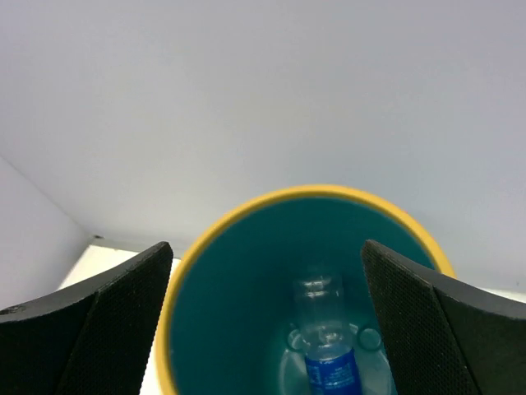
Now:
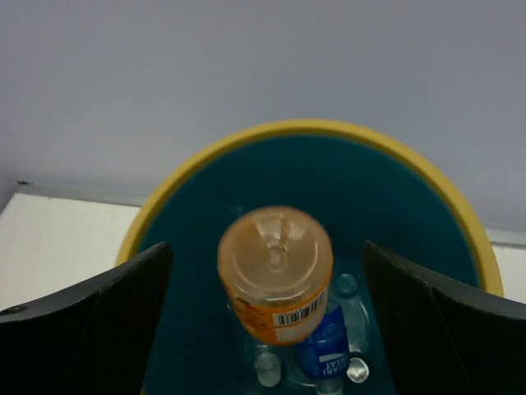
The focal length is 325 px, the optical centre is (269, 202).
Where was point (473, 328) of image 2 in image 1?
on the gripper
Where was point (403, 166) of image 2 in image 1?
[394, 222]
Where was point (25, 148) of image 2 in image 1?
[103, 207]
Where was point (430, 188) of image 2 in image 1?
[415, 240]
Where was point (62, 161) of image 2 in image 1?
[130, 218]
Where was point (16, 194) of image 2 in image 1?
[90, 246]
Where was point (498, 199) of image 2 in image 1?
[516, 260]
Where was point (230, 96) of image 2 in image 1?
[263, 167]
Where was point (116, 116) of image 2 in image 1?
[175, 182]
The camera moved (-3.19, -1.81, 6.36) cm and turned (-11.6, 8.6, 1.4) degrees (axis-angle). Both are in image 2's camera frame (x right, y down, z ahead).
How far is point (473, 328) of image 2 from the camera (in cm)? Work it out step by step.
Same point in image 1: it moves with the camera, so can't triangulate
Depth by eye ≈ 6.9 cm
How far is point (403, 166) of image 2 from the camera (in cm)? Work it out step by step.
Same point in image 1: (394, 222)
Lens distortion: small
With the camera's turn undone = (394, 222) rotated by (11.6, -8.6, -1.4) degrees = (341, 154)
Shift in x = 341 - 403 = -62 px
Pixels from centre = 341 - 269 = 72 px
Depth = (focal length × move right - pixels from centre × move ahead) / shift = (325 × (-3.19) - 72 × 6.36) / (-62) = (-1036.75 - 457.92) / (-62) = -1494.67 / (-62) = 24.1 cm
